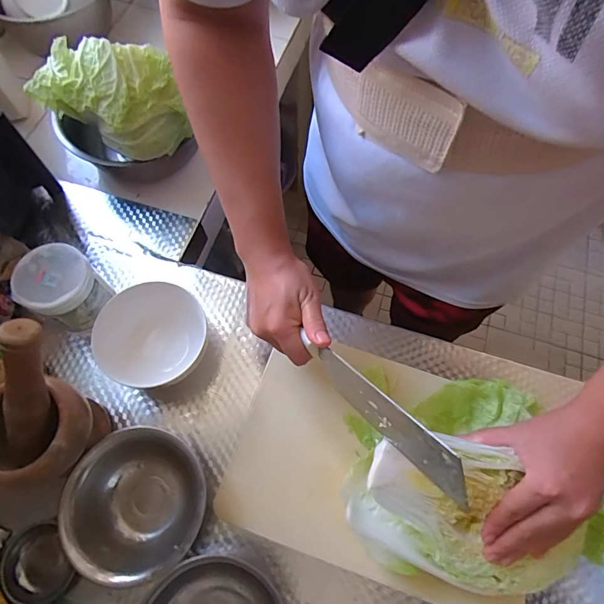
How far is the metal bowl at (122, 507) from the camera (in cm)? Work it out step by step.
Edge pixels: (131, 427), (131, 586)
Real span ≈ 16.9 cm
Span in the image = 586 - 427 = 159 px
Focal length ≈ 410 px
Distance from the camera = focal length · real span / span in the image = 410 · 16.9 / 159 = 43.6 cm
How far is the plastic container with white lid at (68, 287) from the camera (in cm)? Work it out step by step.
Edge pixels: (19, 260), (99, 312)
Real span ≈ 11.8 cm
Span in the image = √((99 - 19)² + (312 - 260)²) = 95 px
Distance from the camera = focal length · real span / span in the image = 410 · 11.8 / 95 = 50.9 cm
